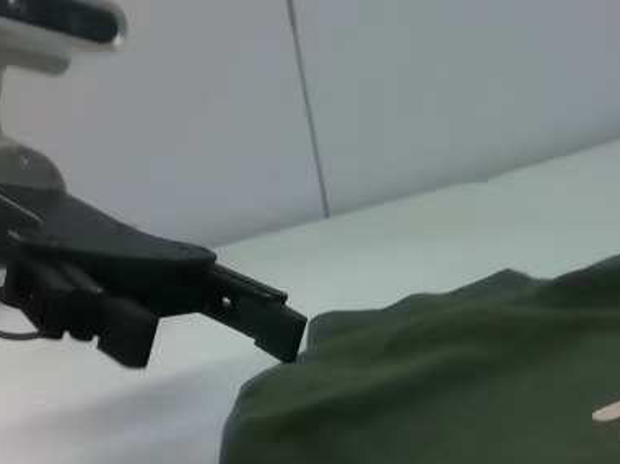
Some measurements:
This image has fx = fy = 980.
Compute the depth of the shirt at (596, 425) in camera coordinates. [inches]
16.5 in

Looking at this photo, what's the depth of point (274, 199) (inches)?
36.7 in

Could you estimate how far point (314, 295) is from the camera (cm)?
69.2 cm

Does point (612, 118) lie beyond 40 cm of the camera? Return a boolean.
true

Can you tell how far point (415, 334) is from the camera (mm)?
550 mm

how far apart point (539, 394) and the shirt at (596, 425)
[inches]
1.7 in

